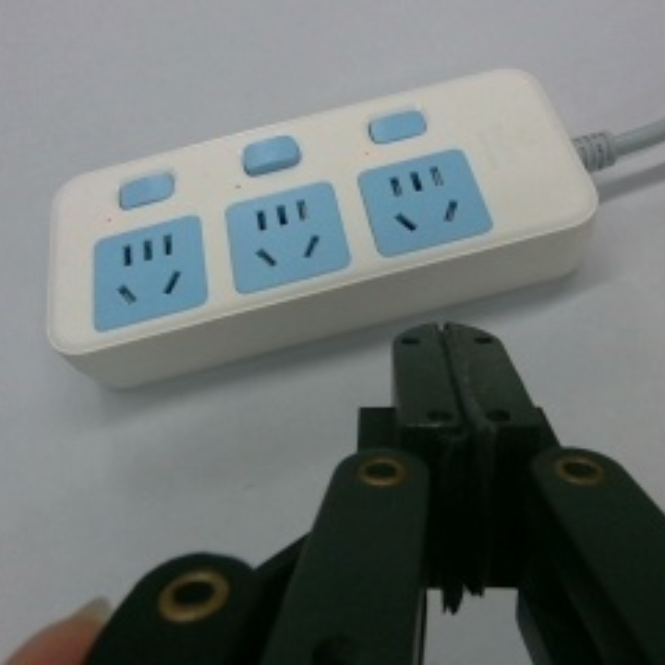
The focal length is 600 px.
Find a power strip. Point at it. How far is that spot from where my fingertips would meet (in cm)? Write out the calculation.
Where the fingertips would meet: at (444, 372), depth ≈ 11.4 cm
Power strip: at (284, 234), depth ≈ 18.0 cm
Forward = object depth − fingertip depth = 18.0 − 11.4 = 6.6 cm
Right of the fingertips ≈ -4.2 cm
Down from the fingertips ≈ -3.7 cm
Distance = √(forward² + right² + down²) = √(6.6² + (-4.2)² + (-3.7)²) = 8.7 cm
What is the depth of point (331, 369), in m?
0.19
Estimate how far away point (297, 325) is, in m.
0.18
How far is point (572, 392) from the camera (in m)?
0.18
